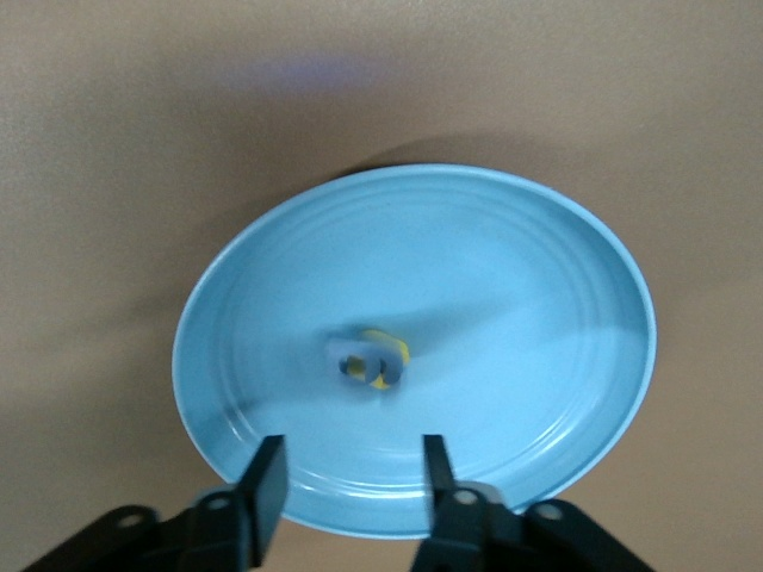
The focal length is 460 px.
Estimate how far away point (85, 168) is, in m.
0.163
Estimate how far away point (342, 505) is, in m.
0.240
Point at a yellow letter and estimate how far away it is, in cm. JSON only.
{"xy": [384, 353], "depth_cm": 19.7}
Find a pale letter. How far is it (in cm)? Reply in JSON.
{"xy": [354, 359], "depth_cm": 20.1}
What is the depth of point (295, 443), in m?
0.227
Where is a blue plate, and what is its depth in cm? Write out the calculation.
Location: (537, 298)
Endpoints: (181, 416), (643, 280)
Span in the image = sqrt((643 - 181)^2 + (416 - 280)^2) = 482 px
Real span ≈ 18.9 cm
Distance = focal length * real span / span in the image = 460 * 18.9 / 482 = 18.0 cm
